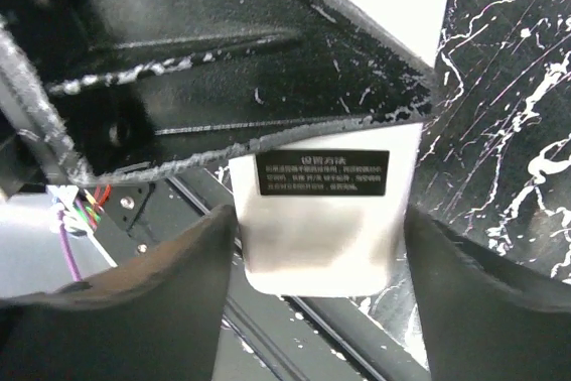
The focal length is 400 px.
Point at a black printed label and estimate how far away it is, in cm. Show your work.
Pixel: (287, 172)
Endpoints: (258, 172), (386, 173)
Span in pixels = √((386 - 258)² + (173 - 172)²) = 128 px
Physical span ≈ 3.6 cm
Distance = focal length · physical span / span in pixels = 400 · 3.6 / 128 = 11.2 cm
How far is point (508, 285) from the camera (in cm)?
7.5
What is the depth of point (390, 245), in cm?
12.9
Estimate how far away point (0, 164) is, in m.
0.073
